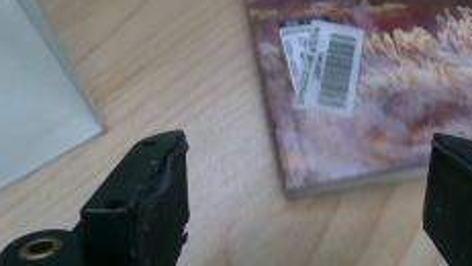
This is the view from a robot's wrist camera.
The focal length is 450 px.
The physical width of the white barcode sticker @ (334, 46) comes out to 0.8 in.
Relative to the camera, the magazine sits at a depth of 6.6 in.
The distance from the camera to the white barcode sticker @ (334, 46) is 6.2 in.
